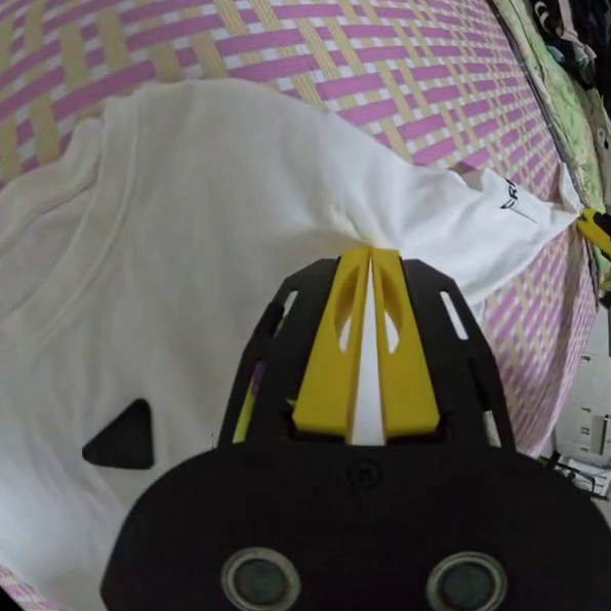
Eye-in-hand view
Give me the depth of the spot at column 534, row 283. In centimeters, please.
33.1
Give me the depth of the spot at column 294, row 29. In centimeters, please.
16.7
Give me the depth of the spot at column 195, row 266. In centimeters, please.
16.0
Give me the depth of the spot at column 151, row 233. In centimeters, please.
14.8
